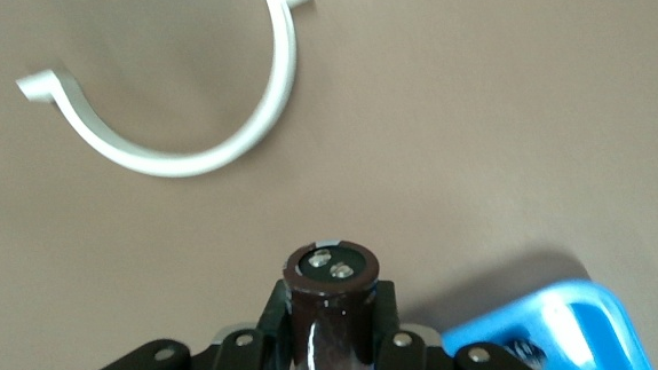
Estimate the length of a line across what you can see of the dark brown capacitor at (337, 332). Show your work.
True size ~ 2.3 cm
Edge pixels: (293, 332), (371, 332)
Size in the image = 371 - 293 = 78 px
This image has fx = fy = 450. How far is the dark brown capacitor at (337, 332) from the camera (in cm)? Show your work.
Depth = focal length * true size / size in the image = 450 * 2.3 / 78 = 13.3 cm
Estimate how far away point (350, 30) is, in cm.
29.7
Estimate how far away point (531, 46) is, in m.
0.29
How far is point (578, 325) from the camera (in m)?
0.32
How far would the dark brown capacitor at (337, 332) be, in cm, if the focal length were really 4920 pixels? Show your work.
Depth = focal length * true size / size in the image = 4920 * 2.3 / 78 = 145.1 cm
